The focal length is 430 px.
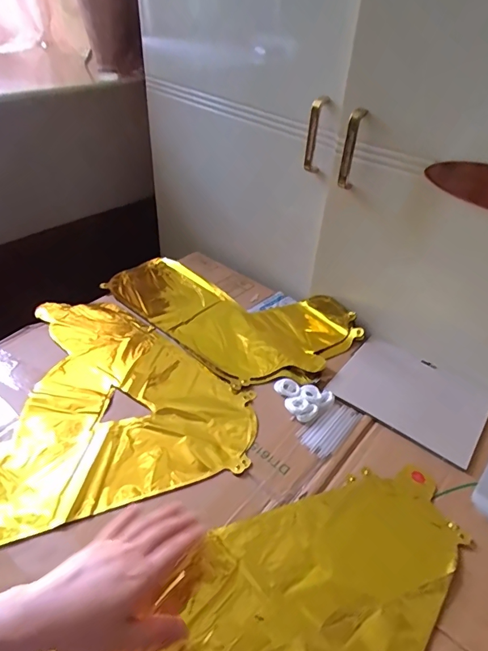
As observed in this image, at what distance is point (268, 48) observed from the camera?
1.286 meters

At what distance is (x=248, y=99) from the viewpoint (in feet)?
4.050

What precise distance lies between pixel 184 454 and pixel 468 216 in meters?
0.502

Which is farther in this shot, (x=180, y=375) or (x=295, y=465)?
(x=180, y=375)

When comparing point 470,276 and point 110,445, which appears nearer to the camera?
point 110,445

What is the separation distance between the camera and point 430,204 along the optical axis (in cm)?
59.4

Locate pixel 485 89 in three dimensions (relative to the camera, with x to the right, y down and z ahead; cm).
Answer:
(32.6, -31.8, 57.5)

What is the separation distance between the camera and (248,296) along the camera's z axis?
30.80 inches

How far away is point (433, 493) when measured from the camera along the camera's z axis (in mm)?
488

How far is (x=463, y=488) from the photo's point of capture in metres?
0.495

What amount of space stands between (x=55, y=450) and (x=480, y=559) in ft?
1.574

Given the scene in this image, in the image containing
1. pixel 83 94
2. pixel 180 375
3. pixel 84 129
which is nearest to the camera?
pixel 180 375

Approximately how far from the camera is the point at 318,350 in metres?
0.670

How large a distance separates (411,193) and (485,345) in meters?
0.250

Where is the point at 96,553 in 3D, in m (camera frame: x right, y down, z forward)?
(-0.123, 0.189, 0.355)

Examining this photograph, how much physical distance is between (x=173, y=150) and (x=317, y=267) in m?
0.508

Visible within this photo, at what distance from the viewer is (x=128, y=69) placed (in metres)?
1.101

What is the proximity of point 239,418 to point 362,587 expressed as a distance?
228mm

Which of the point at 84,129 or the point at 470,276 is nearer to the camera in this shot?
the point at 470,276

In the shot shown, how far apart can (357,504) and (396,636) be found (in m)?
0.121

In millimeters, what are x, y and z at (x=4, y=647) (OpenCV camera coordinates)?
(-165, 221, 293)

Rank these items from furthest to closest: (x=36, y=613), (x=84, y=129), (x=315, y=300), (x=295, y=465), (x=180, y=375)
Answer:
1. (x=84, y=129)
2. (x=315, y=300)
3. (x=180, y=375)
4. (x=295, y=465)
5. (x=36, y=613)

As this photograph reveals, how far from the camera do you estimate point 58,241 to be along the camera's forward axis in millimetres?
1030
